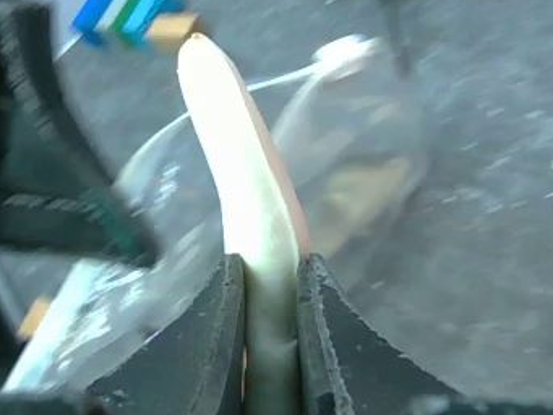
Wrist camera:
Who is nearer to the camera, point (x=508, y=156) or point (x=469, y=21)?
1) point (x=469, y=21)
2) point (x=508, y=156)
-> 2
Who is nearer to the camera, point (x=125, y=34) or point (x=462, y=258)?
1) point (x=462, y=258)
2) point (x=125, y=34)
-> 1
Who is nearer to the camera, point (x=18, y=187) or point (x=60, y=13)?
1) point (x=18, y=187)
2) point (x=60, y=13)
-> 1
